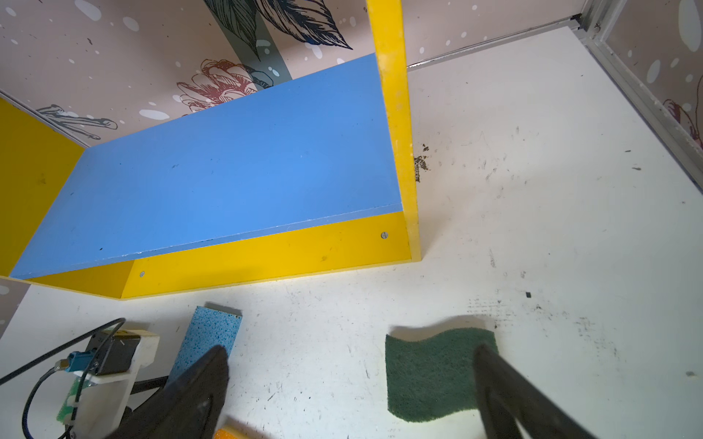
Question: Suppose the light blue sponge seen at <213, 328> is rotated so it points at the green-topped sponge seen at <430, 364>. Does it then point right or left in the camera's view?
Answer: Right

Question: With pixel x growing to the right, is the x of the green-topped sponge seen at <430, 364> minus the x of the light blue sponge seen at <213, 328> positive or negative?
Answer: Positive

